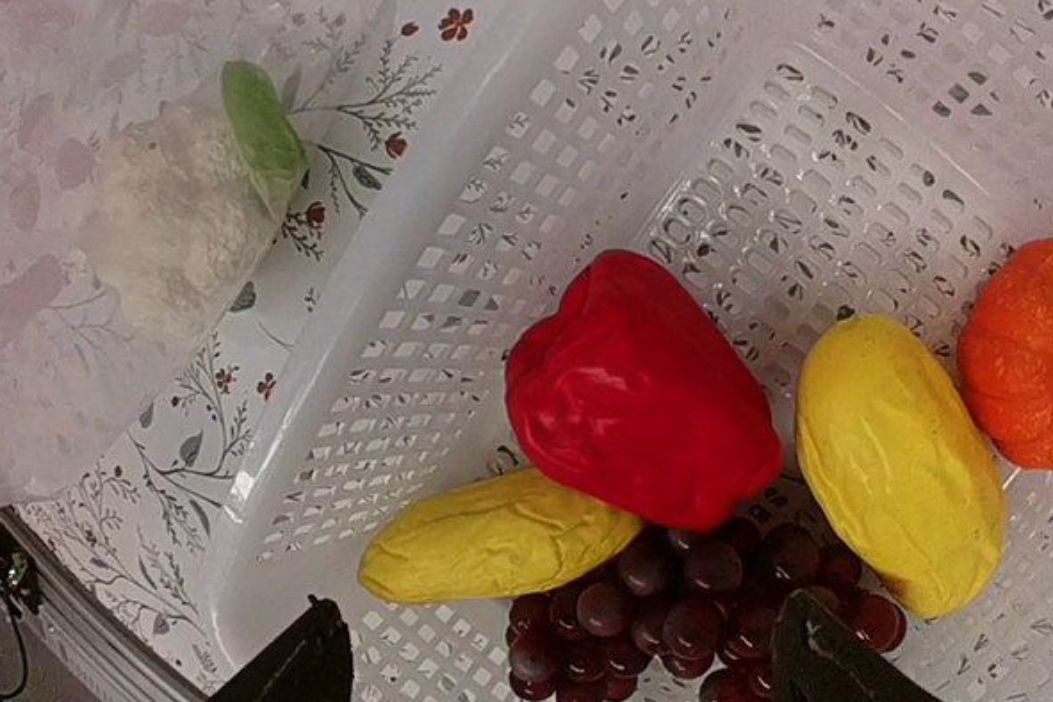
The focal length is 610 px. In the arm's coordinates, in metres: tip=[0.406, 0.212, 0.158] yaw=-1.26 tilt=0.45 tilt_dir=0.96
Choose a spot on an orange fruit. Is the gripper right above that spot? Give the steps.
Orange fruit: pixel (1043, 351)
Going straight down, the gripper lands at: (637, 475)
Error right in the image ≈ 0.126 m
Error up in the image ≈ 0.036 m
Image right, in the arm's axes = (cos(yaw), sin(yaw)) = (cos(-1.26), sin(-1.26)) = (0.306, -0.952)
Image up, in the arm's axes = (-sin(yaw), cos(yaw)) = (0.952, 0.306)
Move = error right × image right + error up × image up = 0.126 × (0.306, -0.952) + 0.036 × (0.952, 0.306) = (0.073, -0.109) m
Goal = tip + move = (0.406, 0.212) + (0.073, -0.109) = (0.479, 0.103) m
Distance to move = √(0.073² + (-0.109)²) = 0.131 m
Lined up (within 0.02 m)? 0.131 ≥ 0.02, so no
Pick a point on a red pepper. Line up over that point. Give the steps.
Red pepper: pixel (638, 387)
Going straight down, the gripper lands at: (637, 475)
Error right in the image ≈ 0.001 m
Error up in the image ≈ 0.028 m
Image right, in the arm's axes = (cos(yaw), sin(yaw)) = (cos(-1.26), sin(-1.26)) = (0.306, -0.952)
Image up, in the arm's axes = (-sin(yaw), cos(yaw)) = (0.952, 0.306)
Move = error right × image right + error up × image up = 0.001 × (0.306, -0.952) + 0.028 × (0.952, 0.306) = (0.027, 0.008) m
Goal = tip + move = (0.406, 0.212) + (0.027, 0.008) = (0.433, 0.220) m
Distance to move = √(0.027² + 0.008²) = 0.028 m
Lined up already (within 0.02 m)? 0.028 ≥ 0.02, so no
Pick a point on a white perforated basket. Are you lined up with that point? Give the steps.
White perforated basket: pixel (514, 200)
Going straight down, the gripper lands at: (637, 475)
Error right in the image ≈ -0.033 m
Error up in the image ≈ 0.080 m
Image right, in the arm's axes = (cos(yaw), sin(yaw)) = (cos(-1.26), sin(-1.26)) = (0.306, -0.952)
Image up, in the arm's axes = (-sin(yaw), cos(yaw)) = (0.952, 0.306)
Move = error right × image right + error up × image up = -0.033 × (0.306, -0.952) + 0.080 × (0.952, 0.306) = (0.066, 0.056) m
Goal = tip + move = (0.406, 0.212) + (0.066, 0.056) = (0.472, 0.268) m
Distance to move = √(0.066² + 0.056²) = 0.087 m
Lined up (within 0.02 m)? 0.087 ≥ 0.02, so no
